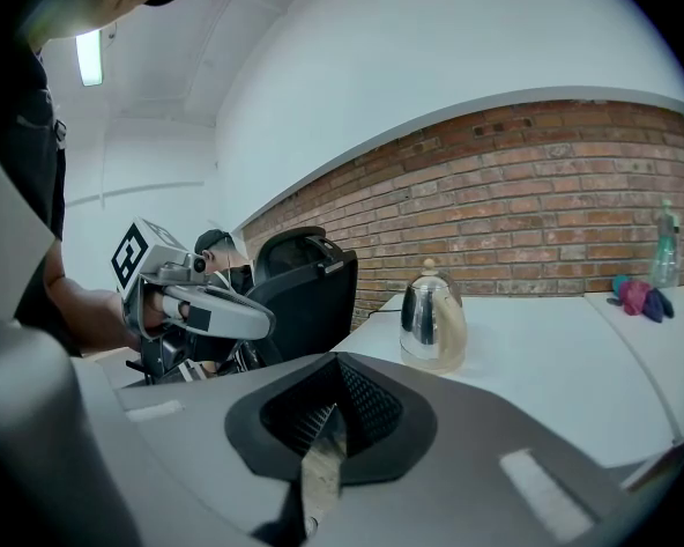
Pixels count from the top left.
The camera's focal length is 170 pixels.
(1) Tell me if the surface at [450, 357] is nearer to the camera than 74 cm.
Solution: yes
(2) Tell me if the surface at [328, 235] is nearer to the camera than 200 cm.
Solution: yes
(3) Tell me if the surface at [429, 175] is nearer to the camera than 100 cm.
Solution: yes
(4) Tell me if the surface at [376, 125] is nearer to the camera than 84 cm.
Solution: yes
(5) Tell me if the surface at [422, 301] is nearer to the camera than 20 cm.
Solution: no
